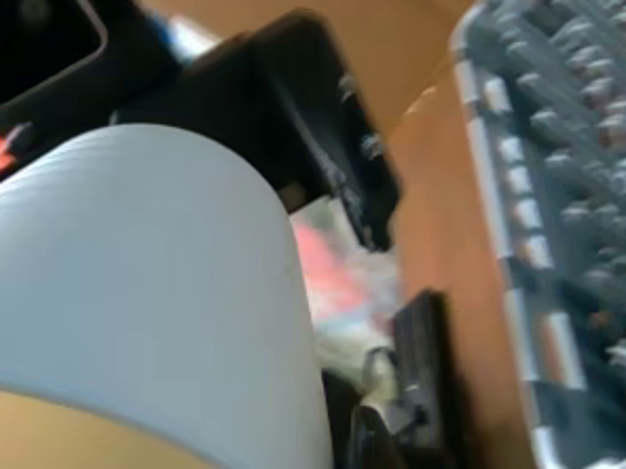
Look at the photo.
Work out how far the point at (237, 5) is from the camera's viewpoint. approx. 82.8 centimetres
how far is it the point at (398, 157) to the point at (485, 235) approx. 25.8 centimetres
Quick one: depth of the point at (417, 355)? approx. 61.5 centimetres
